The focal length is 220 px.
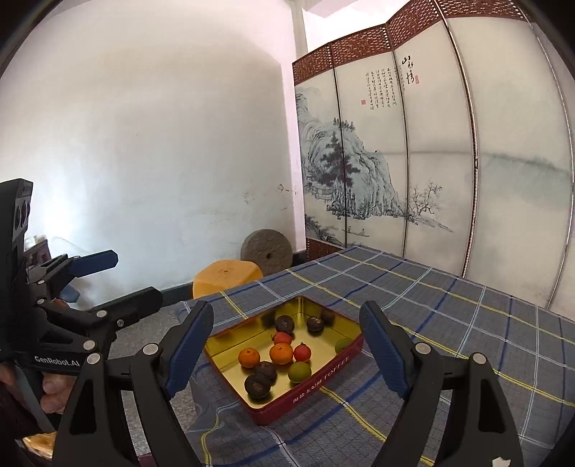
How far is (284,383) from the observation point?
11.79 inches

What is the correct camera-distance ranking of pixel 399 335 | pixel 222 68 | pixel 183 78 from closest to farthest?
pixel 399 335 < pixel 183 78 < pixel 222 68

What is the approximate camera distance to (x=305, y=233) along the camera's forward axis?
2030 millimetres

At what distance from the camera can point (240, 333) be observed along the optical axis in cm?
38.6

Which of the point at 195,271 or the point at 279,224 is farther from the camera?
the point at 279,224

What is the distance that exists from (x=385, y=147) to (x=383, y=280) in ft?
3.084

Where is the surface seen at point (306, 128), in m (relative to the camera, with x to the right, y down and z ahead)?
(0.166, -0.949, 1.633)

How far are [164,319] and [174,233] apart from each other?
2.146ft

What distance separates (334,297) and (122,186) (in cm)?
154.1

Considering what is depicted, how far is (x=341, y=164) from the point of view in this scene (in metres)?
1.468

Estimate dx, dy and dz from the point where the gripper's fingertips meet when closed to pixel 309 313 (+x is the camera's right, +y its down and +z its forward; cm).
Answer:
(4.7, 11.0, 32.5)

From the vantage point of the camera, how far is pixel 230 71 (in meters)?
1.350

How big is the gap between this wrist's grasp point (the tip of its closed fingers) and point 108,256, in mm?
191

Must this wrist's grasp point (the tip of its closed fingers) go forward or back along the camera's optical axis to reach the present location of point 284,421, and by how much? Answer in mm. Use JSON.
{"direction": "forward", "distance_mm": 101}

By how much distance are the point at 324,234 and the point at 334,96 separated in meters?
1.112

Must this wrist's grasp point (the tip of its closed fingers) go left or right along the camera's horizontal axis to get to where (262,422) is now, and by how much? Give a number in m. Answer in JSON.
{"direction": "left", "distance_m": 0.032}

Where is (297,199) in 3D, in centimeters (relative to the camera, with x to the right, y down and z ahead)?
(10.2, -40.4, 197.1)

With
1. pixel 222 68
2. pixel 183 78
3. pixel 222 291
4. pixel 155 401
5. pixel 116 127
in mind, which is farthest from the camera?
pixel 222 68

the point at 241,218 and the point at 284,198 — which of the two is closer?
the point at 241,218

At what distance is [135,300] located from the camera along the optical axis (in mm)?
113

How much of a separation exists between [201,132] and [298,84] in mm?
907

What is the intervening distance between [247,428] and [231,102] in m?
1.877

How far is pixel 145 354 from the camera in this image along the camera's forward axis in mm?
67

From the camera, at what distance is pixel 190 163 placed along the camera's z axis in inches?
56.61

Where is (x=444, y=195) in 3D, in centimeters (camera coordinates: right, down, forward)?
(74.8, -23.1, 83.8)

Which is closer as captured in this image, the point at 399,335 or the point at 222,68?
the point at 399,335

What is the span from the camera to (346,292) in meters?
0.546
